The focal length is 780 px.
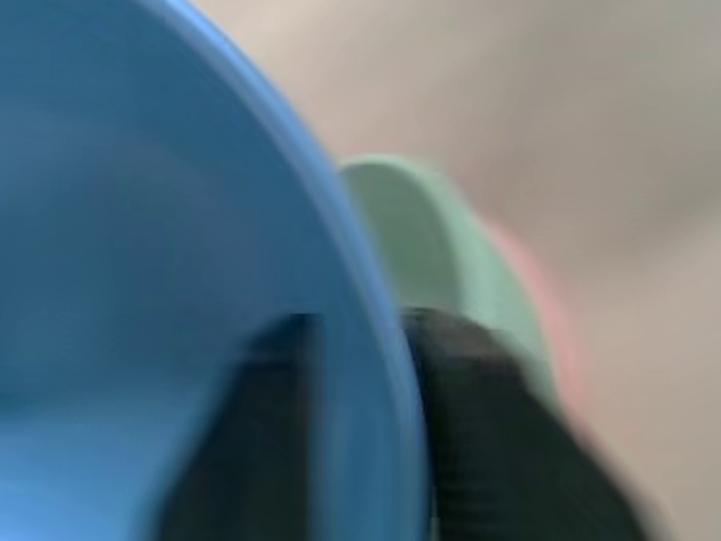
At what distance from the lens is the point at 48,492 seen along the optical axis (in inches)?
5.32

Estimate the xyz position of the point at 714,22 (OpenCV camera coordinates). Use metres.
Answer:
(0.107, -0.076, 0.244)

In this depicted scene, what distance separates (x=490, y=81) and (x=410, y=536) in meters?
0.229

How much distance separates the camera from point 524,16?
11.28 inches

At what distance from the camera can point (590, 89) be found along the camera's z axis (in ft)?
0.853

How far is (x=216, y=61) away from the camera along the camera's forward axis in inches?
2.80

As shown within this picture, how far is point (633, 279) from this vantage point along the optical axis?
230mm

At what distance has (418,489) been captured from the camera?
0.262ft

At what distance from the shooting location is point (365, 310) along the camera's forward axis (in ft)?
0.270

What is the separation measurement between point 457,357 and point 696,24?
0.212 m

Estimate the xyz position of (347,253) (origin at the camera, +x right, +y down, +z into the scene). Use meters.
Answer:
(-0.001, -0.002, 0.080)

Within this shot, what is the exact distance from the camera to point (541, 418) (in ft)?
0.237

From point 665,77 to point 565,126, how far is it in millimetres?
33

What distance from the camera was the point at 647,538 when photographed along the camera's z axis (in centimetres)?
6.6

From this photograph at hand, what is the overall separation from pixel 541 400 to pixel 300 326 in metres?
0.025

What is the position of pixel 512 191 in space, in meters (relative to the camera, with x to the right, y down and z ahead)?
(0.050, -0.026, 0.262)
